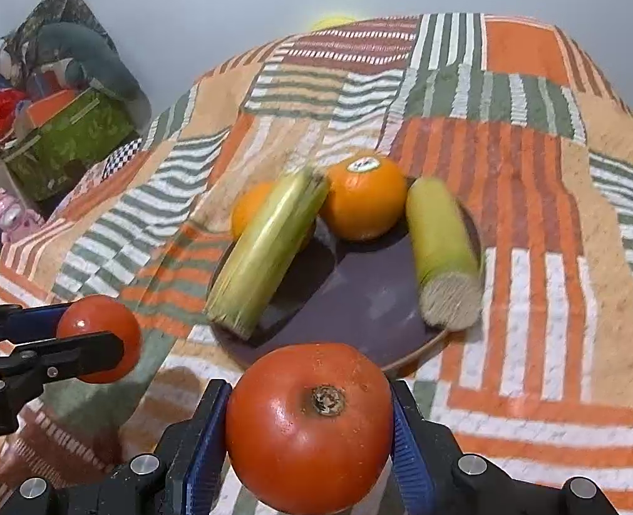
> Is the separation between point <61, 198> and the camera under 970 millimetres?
no
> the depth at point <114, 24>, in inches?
Its depth is about 47.6 inches.
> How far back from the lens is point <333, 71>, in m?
It's roughly 0.474 metres from the lens.
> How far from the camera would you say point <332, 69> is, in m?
Roughly 0.477 metres.
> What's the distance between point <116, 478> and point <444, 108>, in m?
Somewhere around 0.413 metres.
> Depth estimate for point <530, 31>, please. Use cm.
Somewhere near 45.2 centimetres.
